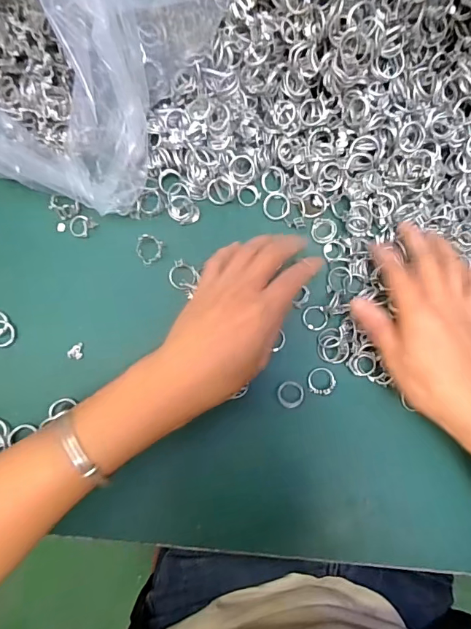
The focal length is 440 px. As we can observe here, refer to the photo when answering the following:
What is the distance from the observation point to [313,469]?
0.34m

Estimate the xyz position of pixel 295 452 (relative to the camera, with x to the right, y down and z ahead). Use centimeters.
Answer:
(4.8, 11.1, 33.9)

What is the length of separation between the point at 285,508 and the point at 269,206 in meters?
0.25

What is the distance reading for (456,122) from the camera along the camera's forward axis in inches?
13.71

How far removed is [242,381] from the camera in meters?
0.29

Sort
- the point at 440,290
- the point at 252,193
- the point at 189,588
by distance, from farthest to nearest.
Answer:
the point at 189,588 → the point at 252,193 → the point at 440,290

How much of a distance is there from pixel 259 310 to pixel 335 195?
0.494 feet

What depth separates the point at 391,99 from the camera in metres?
0.33

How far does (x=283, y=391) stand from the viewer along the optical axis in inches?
13.41

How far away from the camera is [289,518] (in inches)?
13.07

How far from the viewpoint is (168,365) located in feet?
0.92

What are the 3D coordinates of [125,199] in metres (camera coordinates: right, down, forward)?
(-0.088, -0.092, 0.369)

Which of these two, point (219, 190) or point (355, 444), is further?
point (219, 190)

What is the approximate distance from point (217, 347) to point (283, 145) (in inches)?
7.52

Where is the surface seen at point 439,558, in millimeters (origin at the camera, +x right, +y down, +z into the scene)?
(160, 191, 319)

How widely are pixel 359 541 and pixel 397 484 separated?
0.05 metres

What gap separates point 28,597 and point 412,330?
3.369ft

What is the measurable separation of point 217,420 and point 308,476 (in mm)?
85

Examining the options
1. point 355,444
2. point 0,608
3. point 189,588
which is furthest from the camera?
point 0,608

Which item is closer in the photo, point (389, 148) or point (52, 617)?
point (389, 148)

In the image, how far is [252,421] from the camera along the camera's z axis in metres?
0.34

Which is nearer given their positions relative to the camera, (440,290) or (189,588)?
(440,290)

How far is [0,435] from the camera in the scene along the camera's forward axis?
1.104 feet
